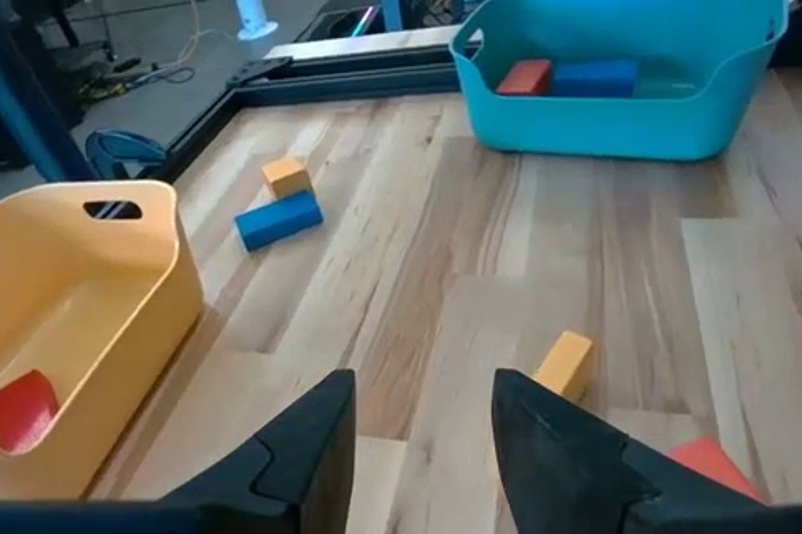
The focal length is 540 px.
- If the red block at <24, 407> were exchanged with the small orange block at <563, 375>, would the red block at <24, 407> have to travel leftward in the camera's view?
- No.
- Between the small orange block at <563, 375> and the image centre, which has the larger pixel x-coordinate, the centre or the object?
- The object.
